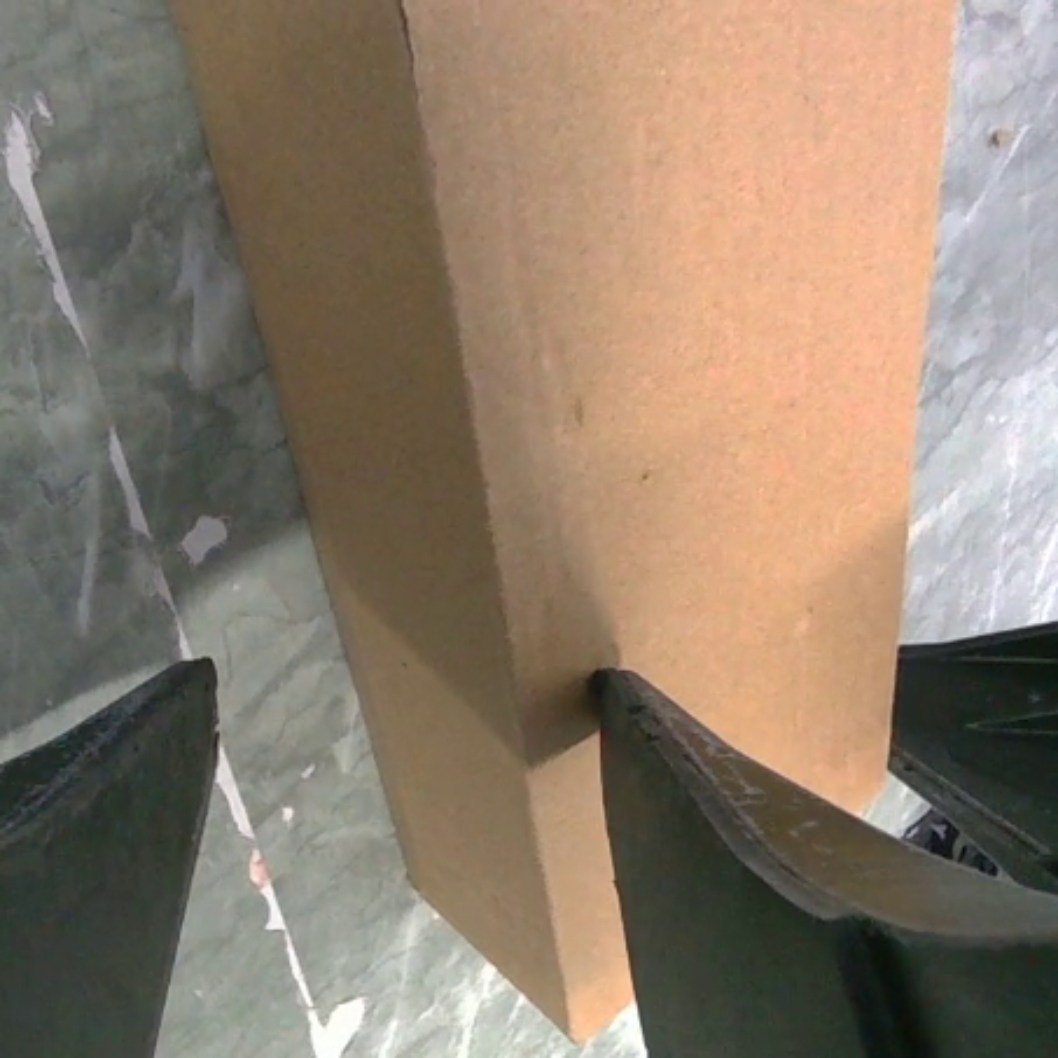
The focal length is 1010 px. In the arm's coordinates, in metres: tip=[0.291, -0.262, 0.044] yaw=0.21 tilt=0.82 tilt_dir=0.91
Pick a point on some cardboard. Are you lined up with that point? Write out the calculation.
Cardboard: at (582, 204)
Spot straight below the gripper: (291, 610)
Gap right in the picture ≈ 0.011 m
Gap up in the picture ≈ 0.068 m
Picture right, in the arm's axes = (cos(yaw), sin(yaw)) = (cos(0.21), sin(0.21)) = (0.978, 0.208)
Picture up, in the arm's axes = (-sin(yaw), cos(yaw)) = (-0.208, 0.978)
Move = gap right · picture right + gap up · picture up = 0.011 · (0.978, 0.208) + 0.068 · (-0.208, 0.978) = (-0.003, 0.069) m
New position = tip + move = (0.291, -0.262) + (-0.003, 0.069) = (0.288, -0.193) m
Length of the move = √((-0.003)² + 0.069²) = 0.069 m
Lined up (within 0.02 m)? 0.069 ≥ 0.02, so no
